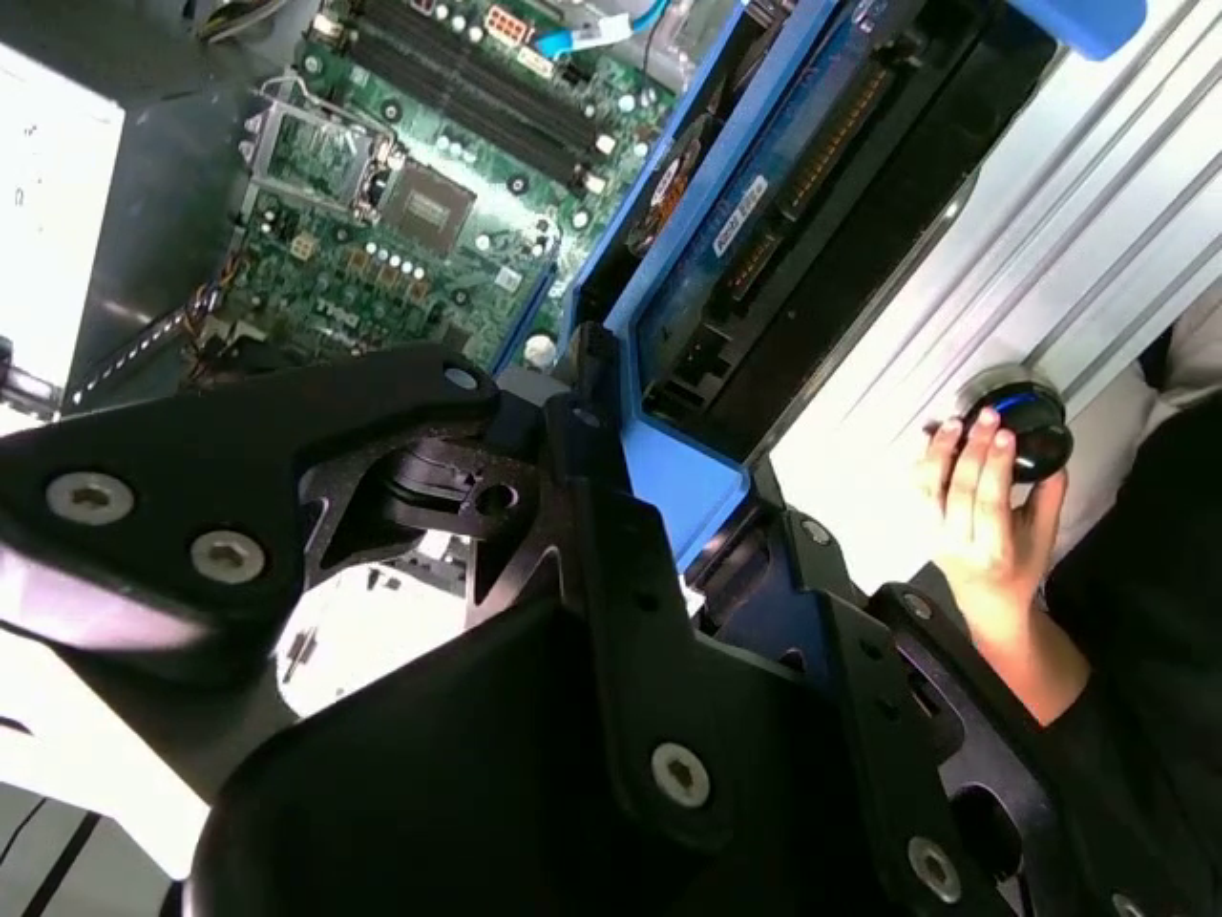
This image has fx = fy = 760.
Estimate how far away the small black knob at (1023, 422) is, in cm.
46.5
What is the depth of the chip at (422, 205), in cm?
40.4
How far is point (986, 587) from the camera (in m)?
0.533
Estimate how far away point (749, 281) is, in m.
0.131
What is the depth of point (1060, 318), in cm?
47.4
